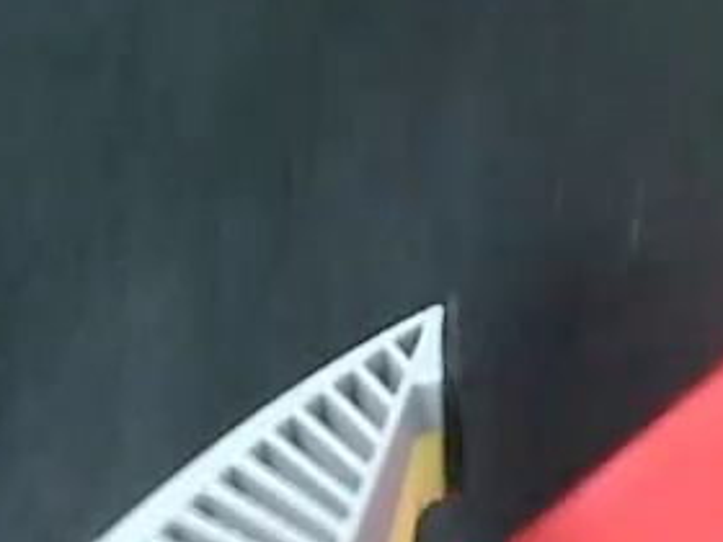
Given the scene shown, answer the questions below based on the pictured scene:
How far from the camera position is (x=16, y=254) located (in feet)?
0.513

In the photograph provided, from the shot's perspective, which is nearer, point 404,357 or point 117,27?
point 404,357

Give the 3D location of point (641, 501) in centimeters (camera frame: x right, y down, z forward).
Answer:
(3.4, 2.8, 14.4)

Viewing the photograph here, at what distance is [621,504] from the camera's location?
14.4 centimetres

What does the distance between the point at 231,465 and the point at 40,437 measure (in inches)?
2.19

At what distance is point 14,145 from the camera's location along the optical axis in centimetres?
15.9

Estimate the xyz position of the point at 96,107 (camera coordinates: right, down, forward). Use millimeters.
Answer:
(-34, -22, 159)

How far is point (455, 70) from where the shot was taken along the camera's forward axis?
156mm

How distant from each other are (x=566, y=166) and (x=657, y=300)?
0.021 meters

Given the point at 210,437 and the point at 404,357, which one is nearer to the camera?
the point at 404,357

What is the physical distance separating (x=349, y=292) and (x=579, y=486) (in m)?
0.038

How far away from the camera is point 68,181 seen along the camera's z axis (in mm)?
157

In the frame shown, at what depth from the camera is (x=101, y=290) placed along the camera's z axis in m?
0.155

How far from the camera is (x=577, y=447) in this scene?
0.147 metres

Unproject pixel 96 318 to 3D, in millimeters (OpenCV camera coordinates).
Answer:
(-33, 6, 154)

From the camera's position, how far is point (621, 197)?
151mm

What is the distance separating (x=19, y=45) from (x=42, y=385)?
0.147 ft

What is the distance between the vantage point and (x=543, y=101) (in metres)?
0.154

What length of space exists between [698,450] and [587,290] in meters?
0.024

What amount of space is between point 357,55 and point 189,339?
0.043m

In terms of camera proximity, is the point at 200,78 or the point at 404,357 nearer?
the point at 404,357
